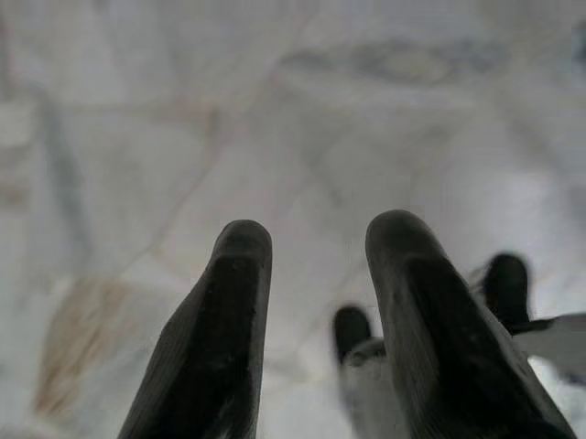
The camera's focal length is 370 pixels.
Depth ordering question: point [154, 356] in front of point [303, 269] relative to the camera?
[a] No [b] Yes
b
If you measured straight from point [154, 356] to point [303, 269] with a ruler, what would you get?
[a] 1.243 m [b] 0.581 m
b
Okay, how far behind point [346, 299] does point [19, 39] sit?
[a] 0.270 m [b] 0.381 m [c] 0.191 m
c
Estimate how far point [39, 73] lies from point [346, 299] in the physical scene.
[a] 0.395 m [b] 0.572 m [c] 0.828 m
c
